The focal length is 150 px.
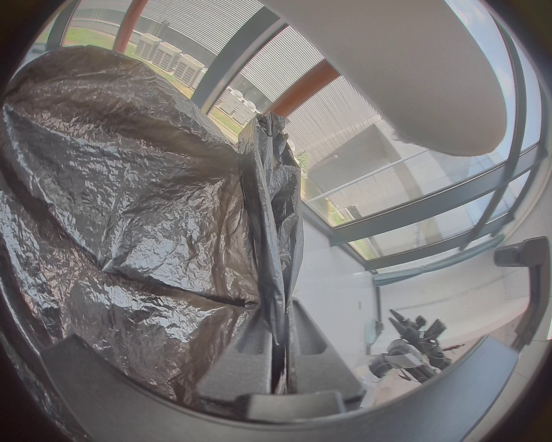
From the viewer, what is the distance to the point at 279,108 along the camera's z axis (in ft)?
0.528

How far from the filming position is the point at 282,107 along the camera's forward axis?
0.159m
